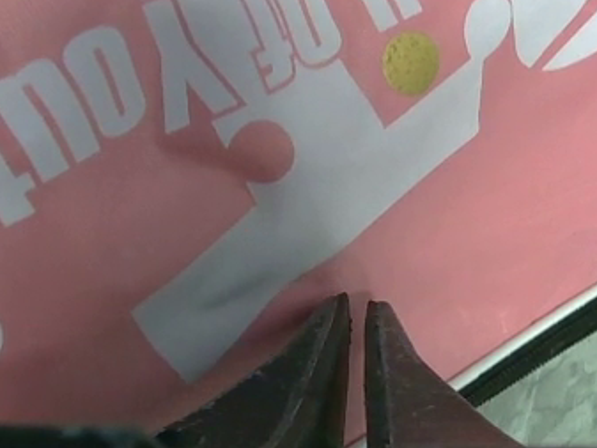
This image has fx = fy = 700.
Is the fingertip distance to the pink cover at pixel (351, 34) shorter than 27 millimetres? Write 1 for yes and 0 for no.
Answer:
0
